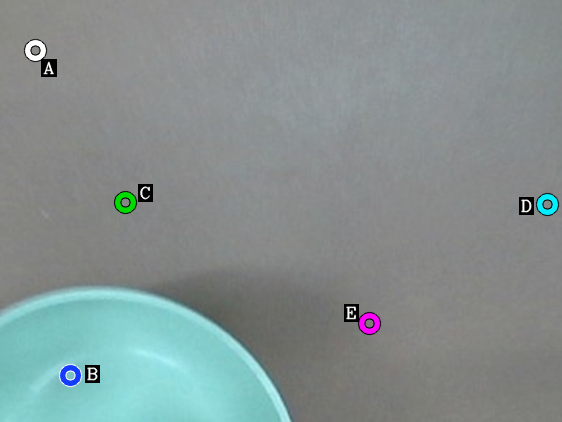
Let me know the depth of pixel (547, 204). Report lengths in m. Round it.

0.30 metres.

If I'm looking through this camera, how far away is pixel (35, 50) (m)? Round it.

0.28 metres.

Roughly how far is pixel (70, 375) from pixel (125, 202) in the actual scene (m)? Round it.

0.07 metres.

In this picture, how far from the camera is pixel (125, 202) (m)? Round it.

0.29 metres.

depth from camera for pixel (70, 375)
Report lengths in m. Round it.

0.27 metres.

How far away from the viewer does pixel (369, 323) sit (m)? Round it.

0.30 metres.

